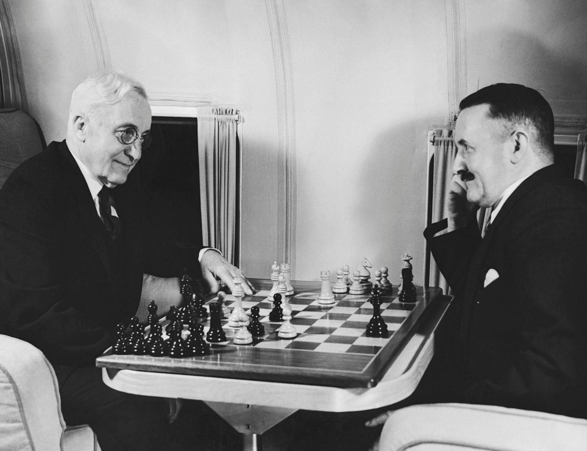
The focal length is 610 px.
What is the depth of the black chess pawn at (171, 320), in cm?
229.9
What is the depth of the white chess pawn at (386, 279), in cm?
316.0
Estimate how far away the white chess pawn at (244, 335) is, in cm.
214.1
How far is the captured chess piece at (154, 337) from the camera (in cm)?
204.7
